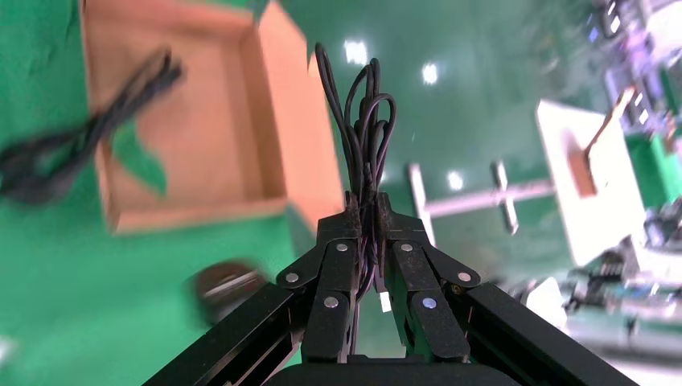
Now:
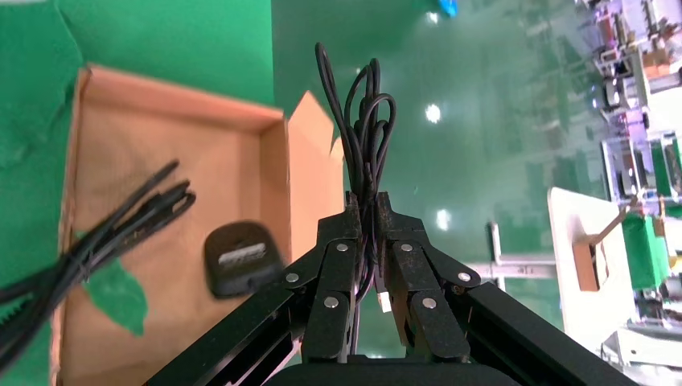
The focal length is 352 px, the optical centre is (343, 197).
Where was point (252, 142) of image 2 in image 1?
[233, 51]
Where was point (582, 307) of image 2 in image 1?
[583, 212]
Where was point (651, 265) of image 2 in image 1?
[662, 183]
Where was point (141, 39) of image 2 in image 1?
out of view
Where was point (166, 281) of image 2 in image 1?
[176, 155]
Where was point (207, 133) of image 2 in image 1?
[191, 41]
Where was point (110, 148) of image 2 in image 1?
[114, 51]
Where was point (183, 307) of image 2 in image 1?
[194, 177]
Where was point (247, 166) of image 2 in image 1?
[230, 69]
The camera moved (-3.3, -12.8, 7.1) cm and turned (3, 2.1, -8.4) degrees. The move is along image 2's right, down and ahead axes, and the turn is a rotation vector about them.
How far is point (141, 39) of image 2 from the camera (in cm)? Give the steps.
Same point in image 1: out of view, so can't triangulate
Depth by eye ≈ 32.5 cm
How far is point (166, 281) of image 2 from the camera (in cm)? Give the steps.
Same point in image 1: (176, 155)
Lens distortion: small
Corrected for the turn = (176, 155) rotated by (-3, -2.1, 8.4) degrees = (168, 148)
Disparity in y = 148 - 281 = -133 px
Pixels from centre = 148 - 197 = -49 px
Depth = (focal length * move down - pixels from centre * move ahead) / disparity = (352 * (-12.8) - (-49) * 7.1) / (-133) = (-4505.6 - (-347.9)) / (-133) = -4157.7 / (-133) = 31.3 cm
